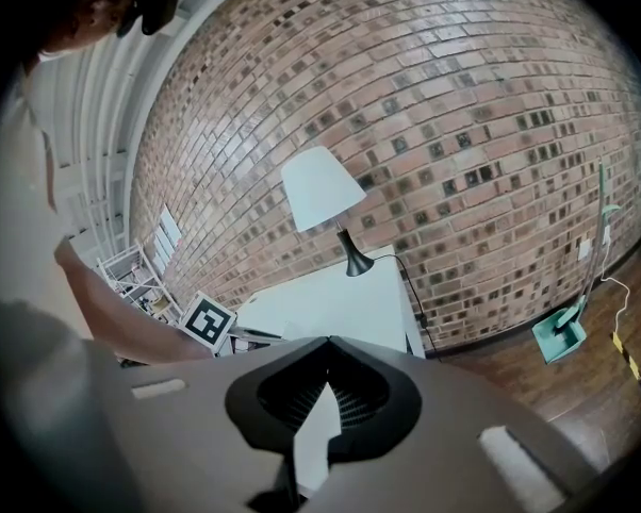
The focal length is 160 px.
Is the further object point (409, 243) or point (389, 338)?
point (409, 243)

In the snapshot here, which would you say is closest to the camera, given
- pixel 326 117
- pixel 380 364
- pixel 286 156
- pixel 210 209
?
pixel 380 364

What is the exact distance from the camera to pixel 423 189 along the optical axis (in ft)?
1.398

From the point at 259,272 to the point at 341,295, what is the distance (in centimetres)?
57.0

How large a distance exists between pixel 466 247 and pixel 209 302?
72.0cm

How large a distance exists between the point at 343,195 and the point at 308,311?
31.7 centimetres

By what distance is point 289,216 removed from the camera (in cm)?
62.8

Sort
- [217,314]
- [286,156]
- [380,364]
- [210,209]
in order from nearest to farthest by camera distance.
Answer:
[380,364] < [217,314] < [286,156] < [210,209]

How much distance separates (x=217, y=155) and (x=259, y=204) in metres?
0.332

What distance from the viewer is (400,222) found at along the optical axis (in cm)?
49.5

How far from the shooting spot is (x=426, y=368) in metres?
0.057

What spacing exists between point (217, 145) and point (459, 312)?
1321mm

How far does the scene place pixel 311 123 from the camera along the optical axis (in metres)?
0.446

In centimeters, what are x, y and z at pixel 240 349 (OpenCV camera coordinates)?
(-13.0, 14.8, 22.3)

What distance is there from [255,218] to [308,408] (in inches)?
28.55

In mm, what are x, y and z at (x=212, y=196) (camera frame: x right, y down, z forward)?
(-559, -310, 722)

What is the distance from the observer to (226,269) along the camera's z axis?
3.087 ft

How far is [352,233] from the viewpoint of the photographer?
57.1cm

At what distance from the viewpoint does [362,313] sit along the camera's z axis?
0.314 meters

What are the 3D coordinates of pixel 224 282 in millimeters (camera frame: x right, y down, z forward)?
(-666, 178, 1018)

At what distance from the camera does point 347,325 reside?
307mm

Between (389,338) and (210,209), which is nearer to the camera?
(389,338)

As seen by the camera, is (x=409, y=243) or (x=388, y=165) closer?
(x=388, y=165)
